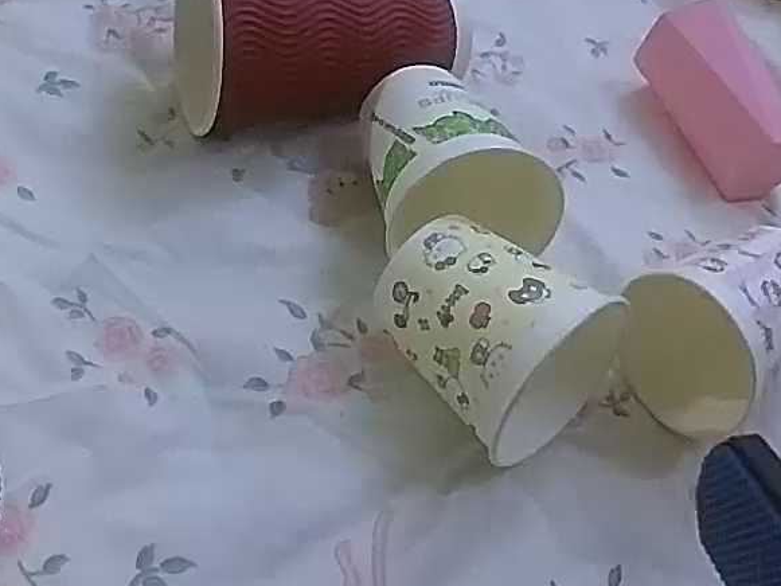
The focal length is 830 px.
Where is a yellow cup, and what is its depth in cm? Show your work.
Position in the image: (494, 339)
Edges: (426, 383), (559, 271)
Span in the image = sqrt((559 - 426)**2 + (383 - 271)**2) = 174 px
True span ~ 5.8 cm
Distance = focal length * true span / span in the image = 830 * 5.8 / 174 = 27.7 cm
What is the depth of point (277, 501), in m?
0.265
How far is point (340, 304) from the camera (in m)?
0.324
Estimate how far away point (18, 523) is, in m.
0.242
